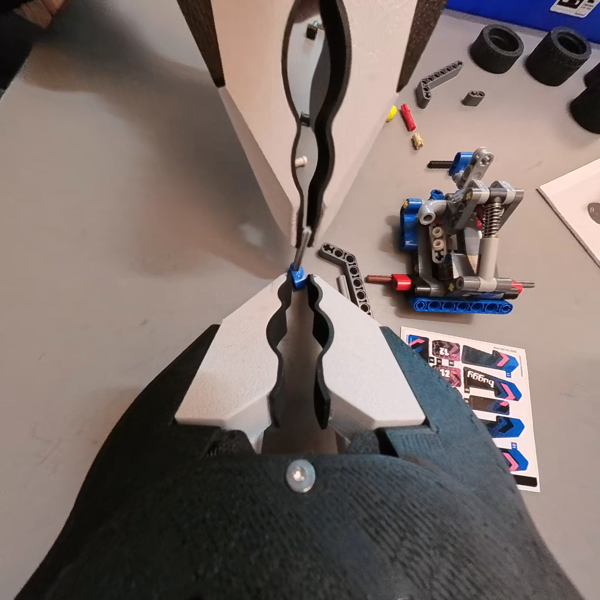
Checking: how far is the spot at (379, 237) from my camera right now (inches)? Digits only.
6.8
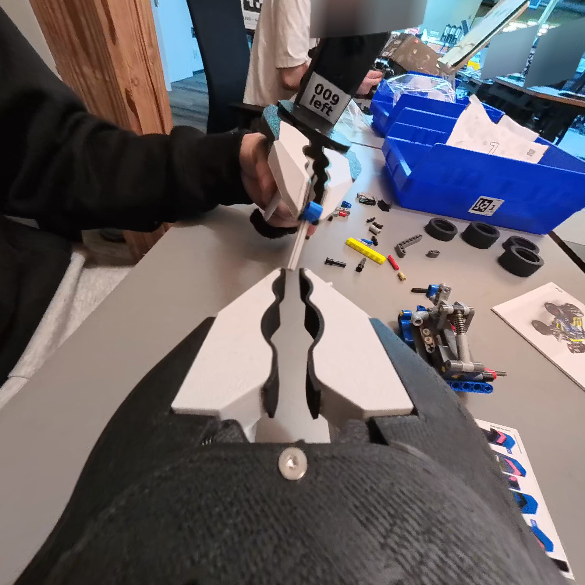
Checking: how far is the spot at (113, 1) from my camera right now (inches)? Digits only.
19.6
